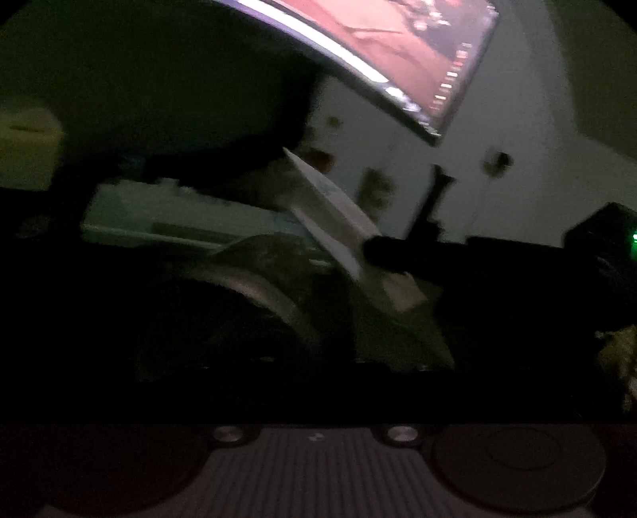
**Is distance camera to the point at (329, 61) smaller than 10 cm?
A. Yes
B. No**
B.

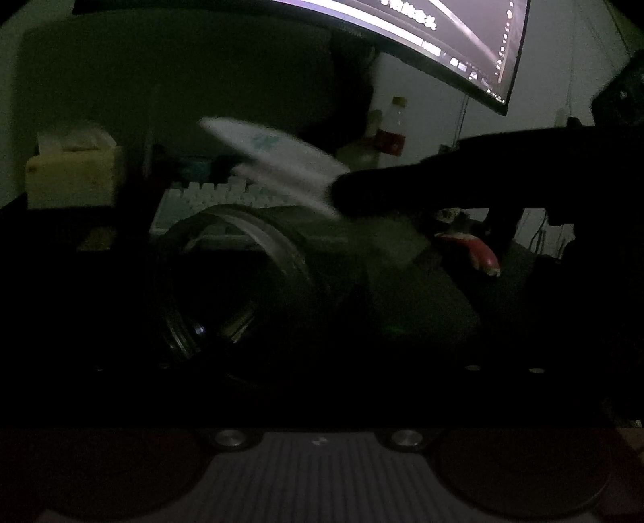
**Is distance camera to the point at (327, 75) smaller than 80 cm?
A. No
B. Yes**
B.

